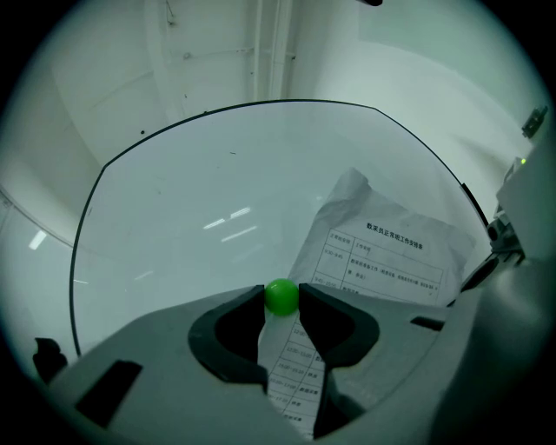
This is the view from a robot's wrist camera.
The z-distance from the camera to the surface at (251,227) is 0.129 m.
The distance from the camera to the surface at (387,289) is 0.099 m.
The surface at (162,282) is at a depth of 0.097 m.
